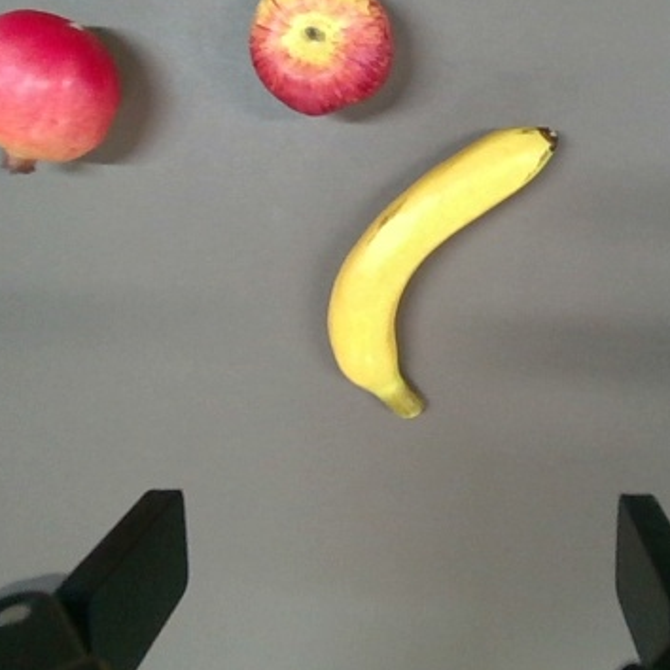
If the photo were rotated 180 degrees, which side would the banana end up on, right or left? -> left
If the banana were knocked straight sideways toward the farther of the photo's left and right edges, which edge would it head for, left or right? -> left
